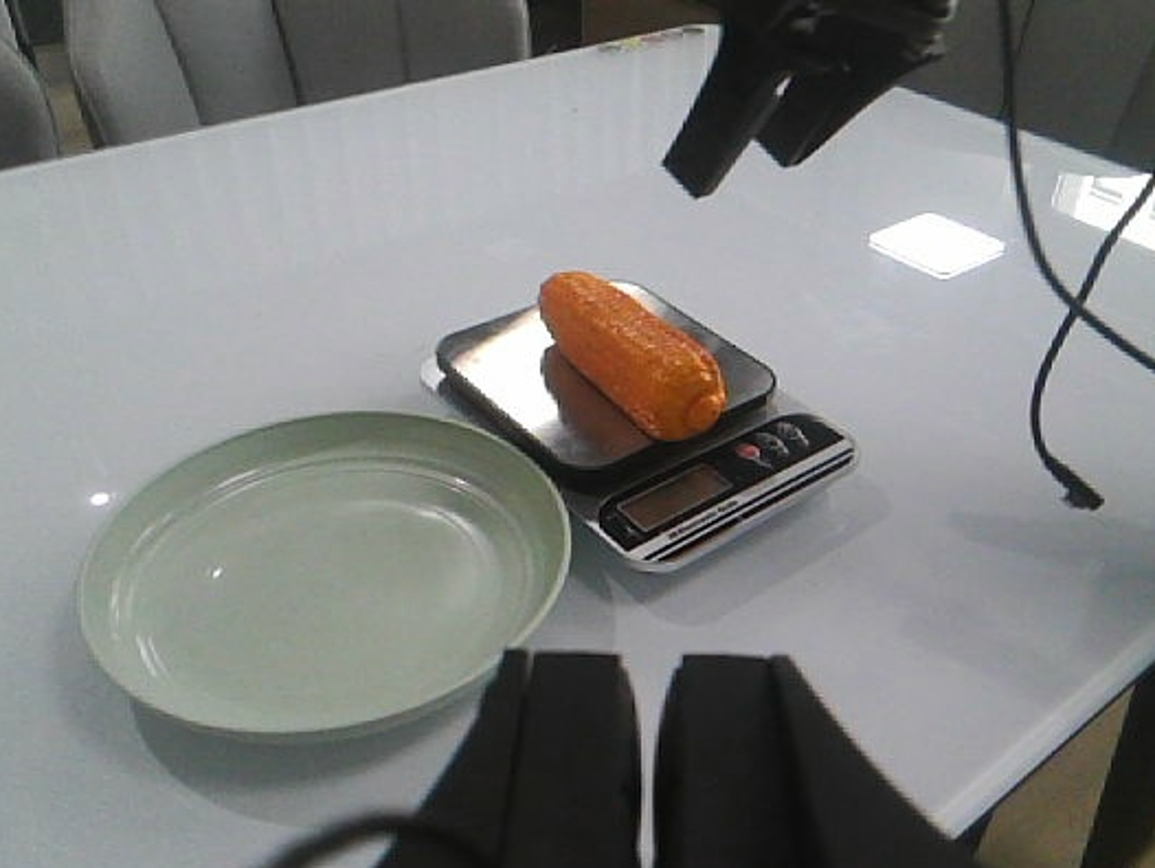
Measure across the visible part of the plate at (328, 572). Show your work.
Actual size ≈ 19.2 cm
Edges: (80, 600), (567, 551)
Apparent size = √((567 - 80)² + (600 - 551)²) = 489 px
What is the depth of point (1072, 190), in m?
0.853
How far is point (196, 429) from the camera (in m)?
0.566
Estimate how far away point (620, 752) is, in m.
0.094
